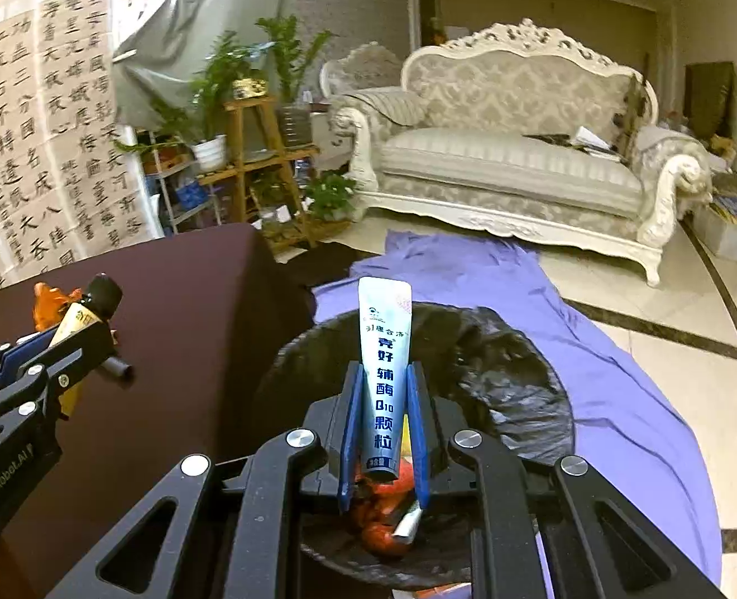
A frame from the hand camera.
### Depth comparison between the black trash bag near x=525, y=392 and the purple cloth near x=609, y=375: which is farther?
The purple cloth.

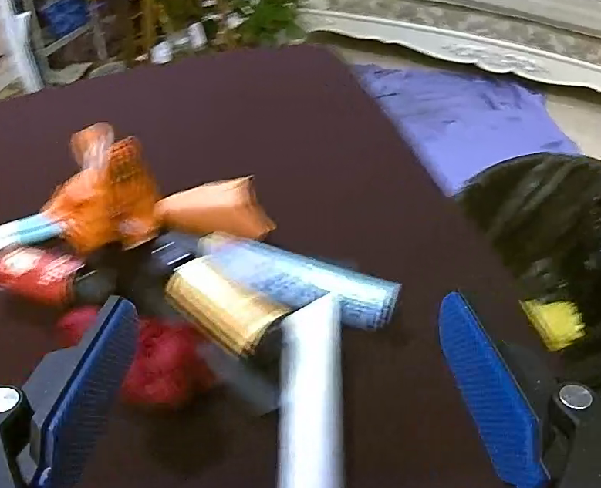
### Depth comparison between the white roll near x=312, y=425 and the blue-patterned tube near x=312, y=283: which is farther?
The blue-patterned tube.

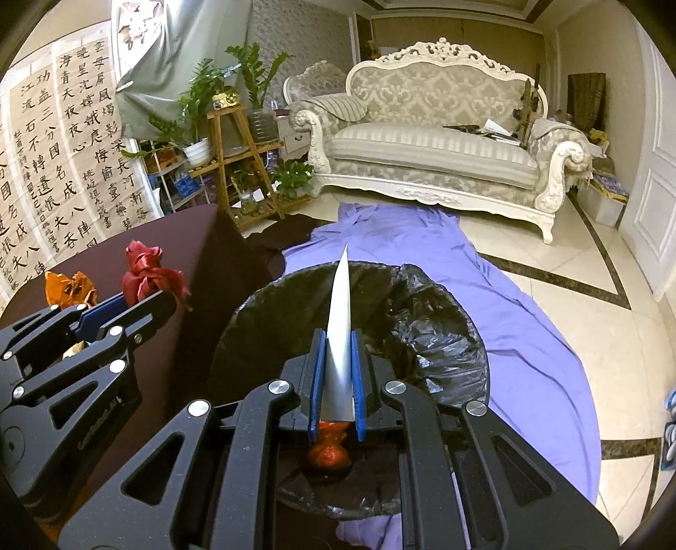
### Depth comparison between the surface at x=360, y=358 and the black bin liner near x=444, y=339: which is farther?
The black bin liner near x=444, y=339.

